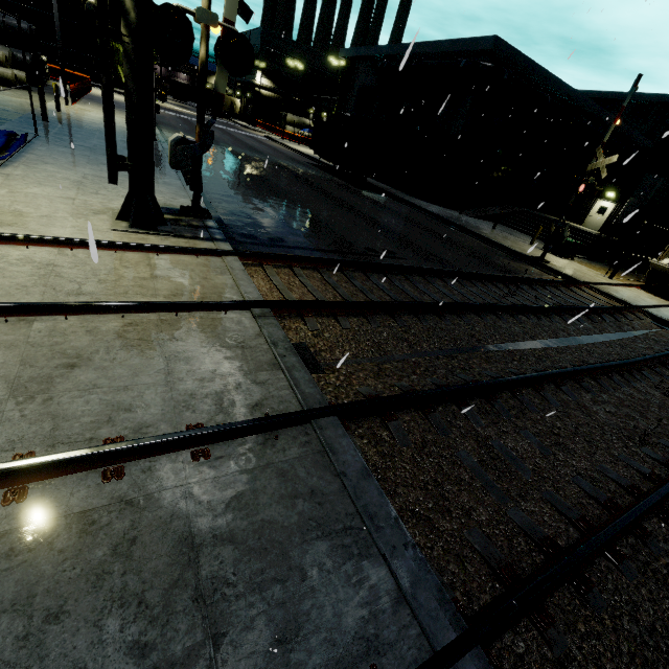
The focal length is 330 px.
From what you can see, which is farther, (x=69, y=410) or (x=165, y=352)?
(x=165, y=352)

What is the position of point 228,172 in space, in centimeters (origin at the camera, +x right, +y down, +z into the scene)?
(-513, -781, 1617)

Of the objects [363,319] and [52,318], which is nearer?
[52,318]

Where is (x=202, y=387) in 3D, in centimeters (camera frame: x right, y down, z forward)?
(-141, 56, 357)

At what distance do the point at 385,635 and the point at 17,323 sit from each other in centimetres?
456

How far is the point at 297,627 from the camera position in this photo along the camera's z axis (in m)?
2.08

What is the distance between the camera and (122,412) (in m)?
3.05

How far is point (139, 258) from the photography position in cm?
567

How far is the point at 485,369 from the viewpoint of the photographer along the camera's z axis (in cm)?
592

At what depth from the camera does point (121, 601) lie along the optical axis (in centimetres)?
197

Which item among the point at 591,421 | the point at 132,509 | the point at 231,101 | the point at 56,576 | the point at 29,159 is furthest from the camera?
the point at 231,101

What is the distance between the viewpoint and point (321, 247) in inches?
390

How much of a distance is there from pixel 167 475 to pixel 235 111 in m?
80.0

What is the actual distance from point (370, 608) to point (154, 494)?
1745mm

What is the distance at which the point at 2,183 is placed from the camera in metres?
6.89

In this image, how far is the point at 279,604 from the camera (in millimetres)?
2150

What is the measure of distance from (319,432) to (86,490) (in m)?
1.93

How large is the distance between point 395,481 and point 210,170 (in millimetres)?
16366

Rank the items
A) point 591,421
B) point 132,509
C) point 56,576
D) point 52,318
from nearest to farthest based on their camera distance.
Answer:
point 56,576 → point 132,509 → point 52,318 → point 591,421

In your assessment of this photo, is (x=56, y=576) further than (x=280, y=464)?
No

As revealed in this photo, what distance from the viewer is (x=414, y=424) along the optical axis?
13.5 ft

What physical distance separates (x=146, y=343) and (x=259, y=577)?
283 centimetres

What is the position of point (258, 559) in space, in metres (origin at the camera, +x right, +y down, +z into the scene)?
(-0.53, 1.57, 2.33)
